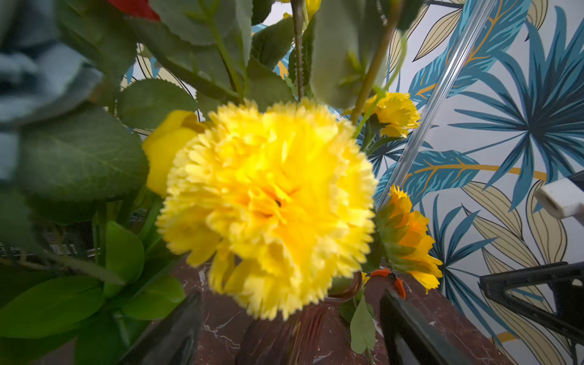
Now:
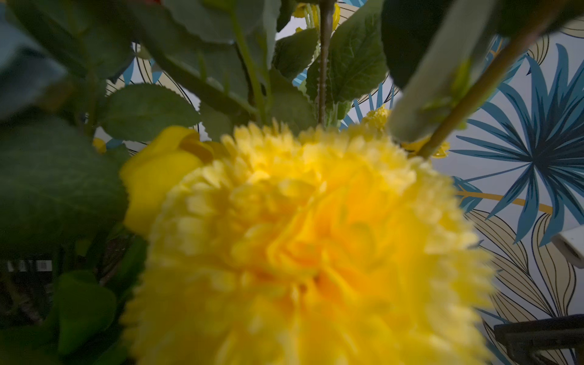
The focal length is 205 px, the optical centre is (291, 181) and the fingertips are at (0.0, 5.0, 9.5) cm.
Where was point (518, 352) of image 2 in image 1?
[493, 291]
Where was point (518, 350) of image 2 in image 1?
[493, 289]
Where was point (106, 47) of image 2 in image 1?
[117, 51]
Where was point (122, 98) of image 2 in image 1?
[132, 93]
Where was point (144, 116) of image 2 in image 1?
[151, 107]
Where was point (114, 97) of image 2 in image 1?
[126, 92]
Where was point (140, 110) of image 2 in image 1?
[147, 102]
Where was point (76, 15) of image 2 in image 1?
[93, 26]
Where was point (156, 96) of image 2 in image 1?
[160, 89]
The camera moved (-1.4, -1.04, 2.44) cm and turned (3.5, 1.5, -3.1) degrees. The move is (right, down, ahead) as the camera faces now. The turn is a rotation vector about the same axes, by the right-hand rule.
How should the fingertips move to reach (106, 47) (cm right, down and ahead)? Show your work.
In image 1: (117, 51)
Lens distortion: small
With the camera's turn undone = (117, 51) rotated by (-3.5, -1.5, 3.1) degrees = (121, 56)
Parallax in x = 121 - 106 = 15 px
Pixels from centre = 121 - 291 = -170 px
Depth = (focal length * move right - pixels from centre * move ahead) / parallax = (205 * (-1.4) - (-170) * 2.44) / 15 = (-287 - (-414.8)) / 15 = 127.8 / 15 = 8.5 cm
Right of the camera ≈ -7.8 cm
Down from the camera ≈ -5.3 cm
From the fingertips = (right, down, depth) - fingertips = (-7.8, -5.3, 8.5) - (0.0, 5.0, 9.5) = (-7.8, -10.3, -1.0) cm
Would the fingertips close on that exact spot? no
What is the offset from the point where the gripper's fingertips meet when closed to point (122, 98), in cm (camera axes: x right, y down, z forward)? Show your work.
In image 1: (132, 93)
Lens distortion: small
With the camera's turn undone = (132, 93) rotated by (-3.5, -1.5, 3.1) degrees = (132, 97)
Parallax in x = 132 - 122 = 10 px
Pixels from centre = 132 - 291 = -159 px
Depth = (focal length * move right - pixels from centre * move ahead) / parallax = (205 * (-1.4) - (-159) * 2.44) / 10 = (-287 - (-387.96)) / 10 = 100.96 / 10 = 10.1 cm
Right of the camera ≈ -8.4 cm
Down from the camera ≈ -3.9 cm
From the fingertips = (right, down, depth) - fingertips = (-8.4, -3.9, 10.1) - (0.0, 5.0, 9.5) = (-8.4, -8.9, 0.6) cm
Would the fingertips close on that exact spot? no
